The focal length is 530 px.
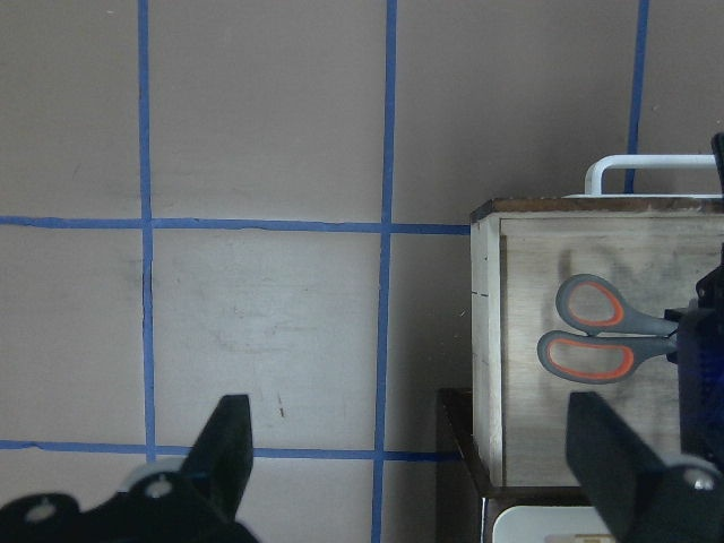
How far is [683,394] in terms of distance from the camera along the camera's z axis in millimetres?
260

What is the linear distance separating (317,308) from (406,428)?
156mm

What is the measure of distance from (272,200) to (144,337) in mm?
193

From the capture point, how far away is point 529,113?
0.52 metres

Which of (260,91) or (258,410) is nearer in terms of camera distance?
(260,91)

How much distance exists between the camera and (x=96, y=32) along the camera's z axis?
1.676 ft

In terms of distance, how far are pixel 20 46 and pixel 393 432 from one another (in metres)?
0.53

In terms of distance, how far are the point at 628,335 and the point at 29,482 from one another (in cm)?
60.7

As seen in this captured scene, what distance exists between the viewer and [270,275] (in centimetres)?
53.5

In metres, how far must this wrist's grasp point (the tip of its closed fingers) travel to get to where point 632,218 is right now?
0.29

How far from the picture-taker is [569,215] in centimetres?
37.3

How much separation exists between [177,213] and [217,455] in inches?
17.88

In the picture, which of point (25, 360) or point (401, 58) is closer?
point (401, 58)

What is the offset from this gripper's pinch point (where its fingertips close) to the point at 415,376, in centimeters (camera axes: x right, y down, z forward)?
(3.4, 7.1, 38.6)

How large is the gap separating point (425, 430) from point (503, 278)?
0.21 metres

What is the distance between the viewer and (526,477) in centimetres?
41.7

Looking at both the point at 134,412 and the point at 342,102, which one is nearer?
the point at 342,102

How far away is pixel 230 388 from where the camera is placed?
0.55 meters

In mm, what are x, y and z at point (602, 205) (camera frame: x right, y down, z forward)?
(154, -43, 353)

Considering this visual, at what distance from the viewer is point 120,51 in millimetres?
513

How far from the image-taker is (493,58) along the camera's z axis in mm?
512

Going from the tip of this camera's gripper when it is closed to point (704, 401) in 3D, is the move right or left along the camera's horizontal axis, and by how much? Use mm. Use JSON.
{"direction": "right", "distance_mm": 141}

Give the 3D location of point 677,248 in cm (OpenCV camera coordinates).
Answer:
(24.3, -1.7, 42.0)

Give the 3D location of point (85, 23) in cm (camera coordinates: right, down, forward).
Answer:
(-27.7, -23.9, 51.0)

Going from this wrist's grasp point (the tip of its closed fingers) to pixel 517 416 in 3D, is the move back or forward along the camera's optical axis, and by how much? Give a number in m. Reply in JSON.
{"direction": "forward", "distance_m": 0.259}
